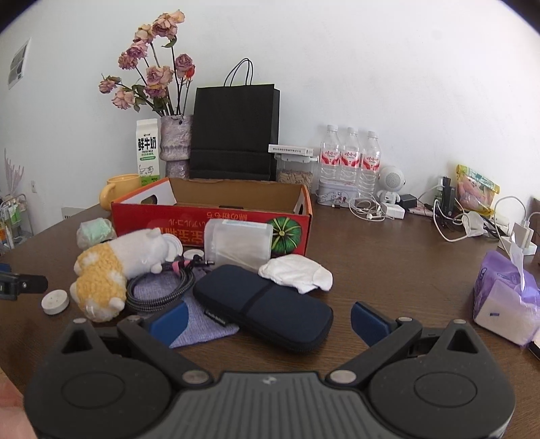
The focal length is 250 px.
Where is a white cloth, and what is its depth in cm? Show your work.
Pixel: (299, 272)
Opposite edges: (269, 261), (331, 287)
Size in pixels = sqrt((331 - 269)**2 + (287 - 261)**2) = 67 px
Actual size ~ 8.0 cm
Distance from the camera = focal length * actual size / size in pixels = 250 * 8.0 / 67 = 29.9 cm
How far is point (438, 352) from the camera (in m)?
0.058
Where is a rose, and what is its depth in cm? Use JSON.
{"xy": [124, 98], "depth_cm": 56.3}
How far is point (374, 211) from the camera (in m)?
0.640
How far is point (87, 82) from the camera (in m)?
0.761
